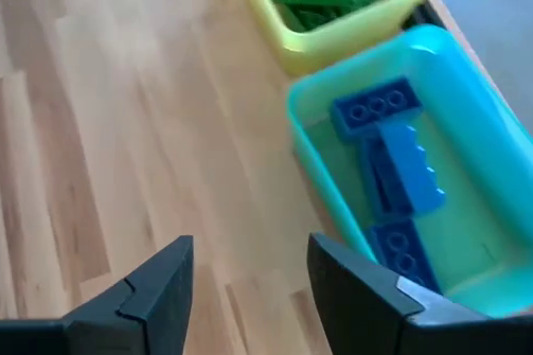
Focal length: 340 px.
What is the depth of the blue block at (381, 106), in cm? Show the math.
Real span ≈ 6.7 cm
Edge pixels: (334, 123), (415, 95)
Span in pixels = sqrt((415 - 334)^2 + (123 - 95)^2) = 86 px
Distance = focal length * real span / span in pixels = 340 * 6.7 / 86 = 26.5 cm
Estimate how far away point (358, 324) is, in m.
0.074
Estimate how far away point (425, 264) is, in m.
0.246
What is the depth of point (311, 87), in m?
0.251
